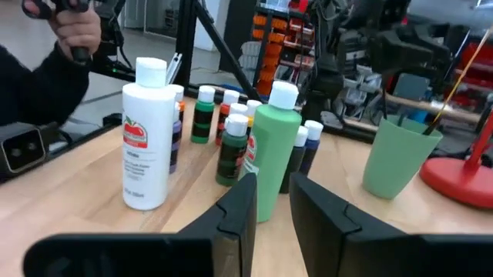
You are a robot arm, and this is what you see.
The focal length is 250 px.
The white bottle seen at column 148, row 95 is how far from the tall green paint bottle seen at column 278, row 120 in centimetres? Format: JSON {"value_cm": 12.2}
Tell me how far into the scene the tall green paint bottle seen at column 278, row 120 sits, measured from the camera. Give it in centimetres. Format: JSON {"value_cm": 24.2}
How much is the width of the white cap seen at column 151, row 66 in centimetres? Format: JSON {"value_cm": 2.6}
Give me the range from the camera to the white bottle seen at column 148, row 95. Give it in centimetres. Format: JSON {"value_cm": 22.3}
